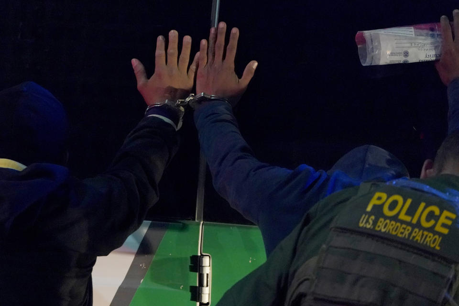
1. How far is point column 190, row 143 from where the picture was taken?
1.59m
2. what is distance of point column 276, row 141 to the camera
1.59m
3. i need the depth for the plastic security bag
1.51m
4. What's the distance between point column 276, row 141 and the plastic security bag at column 400, row 44?
0.38m
5. What is the depth value of point column 227, row 185?
1.38m
